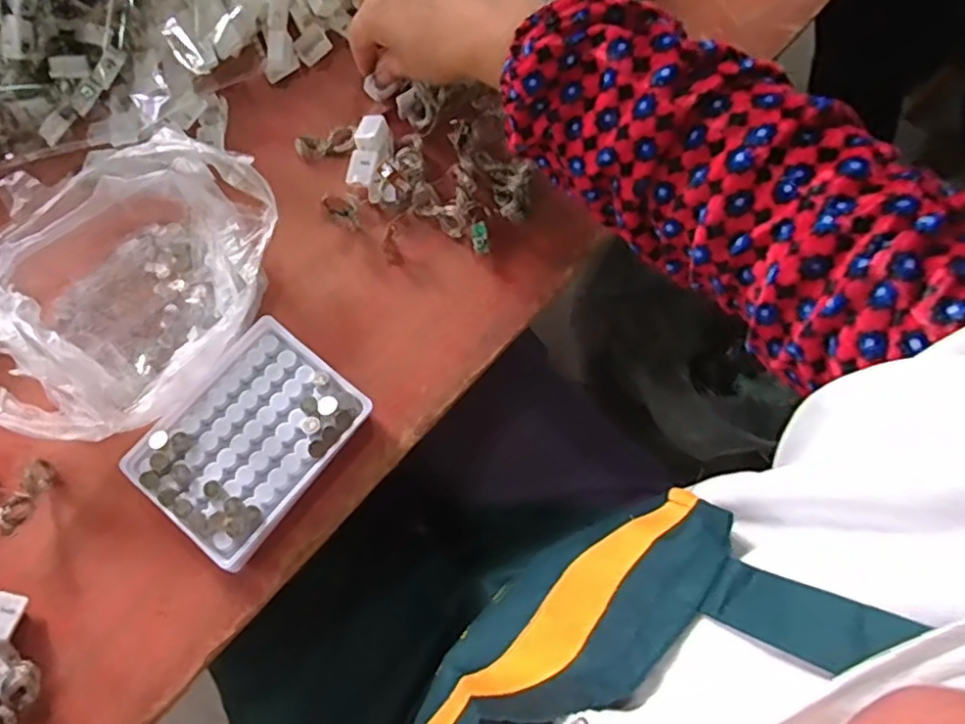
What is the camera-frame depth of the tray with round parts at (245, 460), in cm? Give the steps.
Edges: (323, 360), (170, 520)
Physical span across the line of sight ≈ 13.8 cm
Apparent span = √((323 − 170)² + (520 − 360)²) = 221 px
Focal length ≈ 650 px
Distance = focal length × physical span / apparent span = 650 × 13.8 / 221 = 40.6 cm
